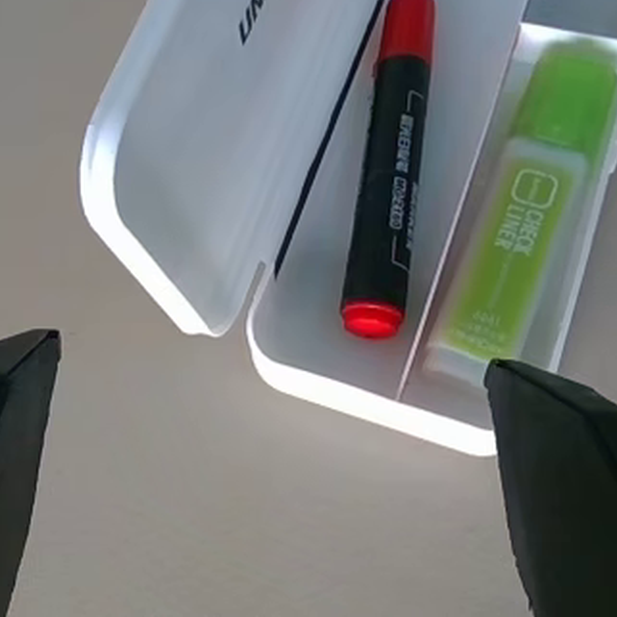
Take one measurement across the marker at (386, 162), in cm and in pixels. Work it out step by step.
Actual size ≈ 1.7 cm
Edge pixels: (364, 160), (420, 166)
Apparent size = √((420 − 364)² + (166 − 160)²) = 56 px
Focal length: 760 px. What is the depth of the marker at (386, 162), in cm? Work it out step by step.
Distance from the camera = focal length × actual size ÷ apparent size = 760 × 1.7 ÷ 56 = 23.1 cm
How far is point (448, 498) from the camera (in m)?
0.21
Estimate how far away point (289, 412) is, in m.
0.22
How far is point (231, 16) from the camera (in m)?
0.19
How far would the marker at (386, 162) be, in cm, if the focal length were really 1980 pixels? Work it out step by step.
Distance from the camera = focal length × actual size ÷ apparent size = 1980 × 1.7 ÷ 56 = 60.1 cm
